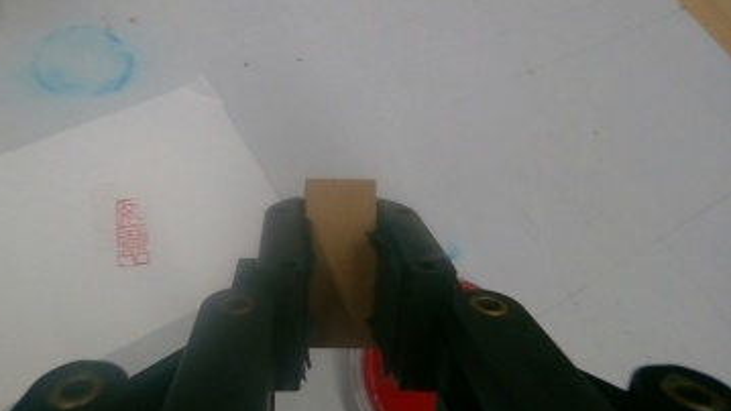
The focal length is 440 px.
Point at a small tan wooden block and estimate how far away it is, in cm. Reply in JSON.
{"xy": [339, 198], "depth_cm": 9.6}
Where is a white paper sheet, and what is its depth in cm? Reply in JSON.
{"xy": [80, 237], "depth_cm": 19.4}
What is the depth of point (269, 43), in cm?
24.6
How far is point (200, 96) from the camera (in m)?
0.227
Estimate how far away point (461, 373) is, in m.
0.069
